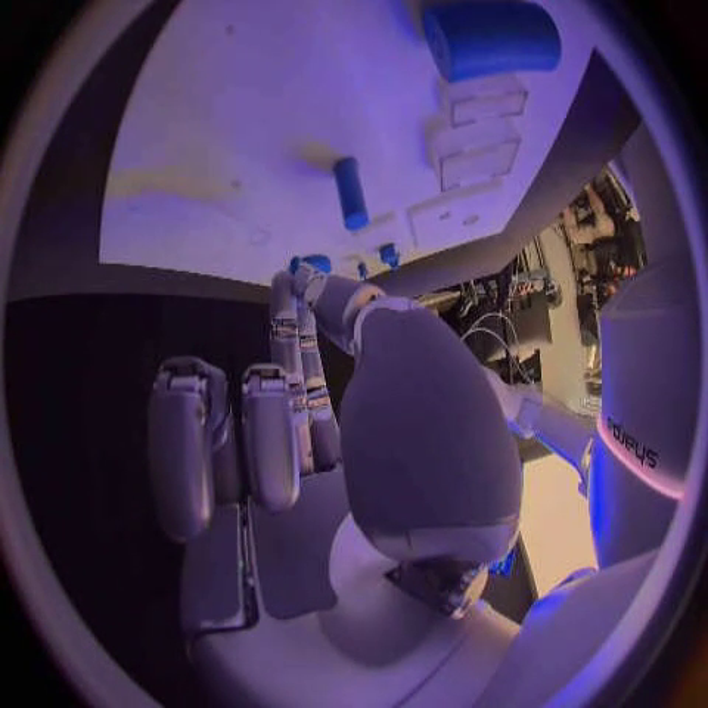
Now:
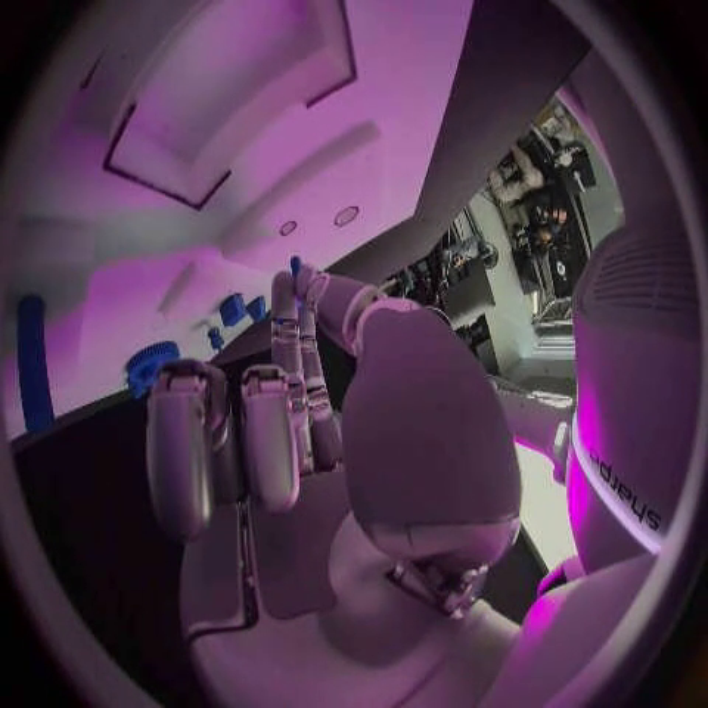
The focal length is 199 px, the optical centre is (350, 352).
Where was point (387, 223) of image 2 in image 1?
[484, 232]
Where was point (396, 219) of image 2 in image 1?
[490, 231]
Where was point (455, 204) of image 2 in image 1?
[530, 231]
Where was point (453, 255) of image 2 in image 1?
[519, 283]
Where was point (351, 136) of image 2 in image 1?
[490, 182]
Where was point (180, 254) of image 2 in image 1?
[396, 202]
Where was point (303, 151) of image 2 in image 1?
[471, 182]
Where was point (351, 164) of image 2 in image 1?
[484, 194]
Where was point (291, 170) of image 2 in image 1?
[463, 188]
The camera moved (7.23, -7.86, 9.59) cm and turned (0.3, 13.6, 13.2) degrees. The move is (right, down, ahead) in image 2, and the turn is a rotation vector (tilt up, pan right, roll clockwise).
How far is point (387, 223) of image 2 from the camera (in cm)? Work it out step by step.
In image 1: (484, 232)
Lens distortion: too large to triangulate
Depth: about 21.6 cm
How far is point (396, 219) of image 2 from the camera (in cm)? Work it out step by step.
In image 1: (490, 231)
Lens distortion: too large to triangulate
Depth: about 21.7 cm
